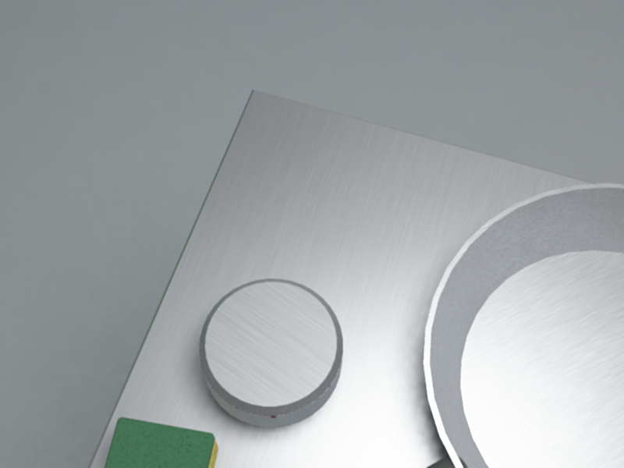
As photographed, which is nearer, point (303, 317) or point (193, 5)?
point (303, 317)

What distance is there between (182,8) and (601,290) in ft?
3.466

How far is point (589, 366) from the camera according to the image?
22.23 inches

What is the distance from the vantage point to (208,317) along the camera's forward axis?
0.548 metres

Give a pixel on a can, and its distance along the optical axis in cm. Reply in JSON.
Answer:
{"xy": [271, 352], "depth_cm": 53.6}

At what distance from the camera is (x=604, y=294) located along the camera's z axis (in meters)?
0.586

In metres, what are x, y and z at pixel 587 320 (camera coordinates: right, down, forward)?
(0.173, 0.054, 0.578)

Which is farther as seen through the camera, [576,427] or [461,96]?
[461,96]

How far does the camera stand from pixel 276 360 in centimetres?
53.3

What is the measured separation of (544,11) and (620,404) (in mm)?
1053

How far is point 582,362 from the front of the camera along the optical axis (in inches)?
22.28

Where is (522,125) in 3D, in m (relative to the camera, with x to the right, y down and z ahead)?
(0.317, -0.163, 1.384)

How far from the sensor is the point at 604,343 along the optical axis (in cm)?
57.1

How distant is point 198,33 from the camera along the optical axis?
1.460m

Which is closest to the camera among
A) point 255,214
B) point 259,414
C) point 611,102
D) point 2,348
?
point 259,414

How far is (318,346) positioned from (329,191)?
12.9 cm

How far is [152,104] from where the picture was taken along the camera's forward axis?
1399mm

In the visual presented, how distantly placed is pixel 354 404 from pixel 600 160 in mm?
918
